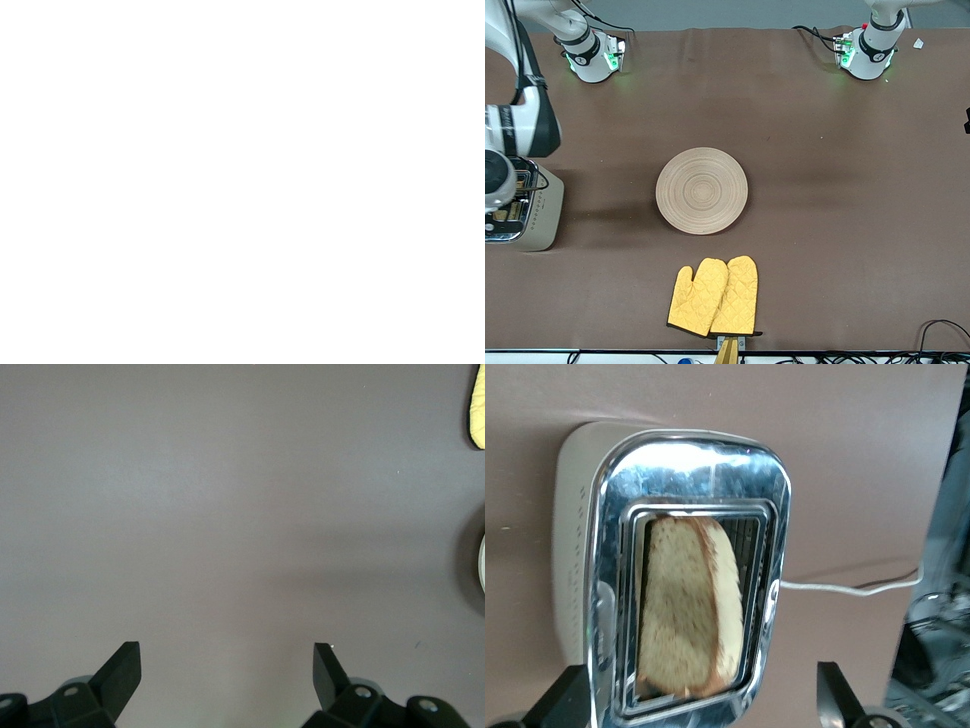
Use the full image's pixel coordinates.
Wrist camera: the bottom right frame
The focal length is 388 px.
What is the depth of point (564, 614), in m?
0.325
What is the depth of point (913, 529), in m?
0.696
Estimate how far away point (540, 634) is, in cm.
40.8
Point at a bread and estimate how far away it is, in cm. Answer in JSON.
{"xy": [686, 607], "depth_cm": 24.6}
